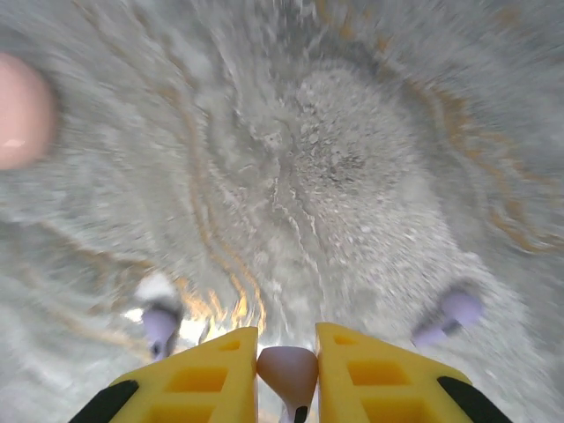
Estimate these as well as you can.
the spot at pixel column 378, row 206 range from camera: 15.0 centimeters.
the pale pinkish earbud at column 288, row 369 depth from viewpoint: 8.3 centimeters.
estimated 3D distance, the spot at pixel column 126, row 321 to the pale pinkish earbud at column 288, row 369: 11.8 centimeters.
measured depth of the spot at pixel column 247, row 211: 15.6 centimeters.
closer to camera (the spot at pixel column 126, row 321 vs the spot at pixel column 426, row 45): The spot at pixel column 426, row 45.
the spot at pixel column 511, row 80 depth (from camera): 13.7 centimeters.
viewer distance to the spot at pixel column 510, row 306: 15.2 centimeters.
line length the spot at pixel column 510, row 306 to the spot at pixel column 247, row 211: 12.5 centimeters.
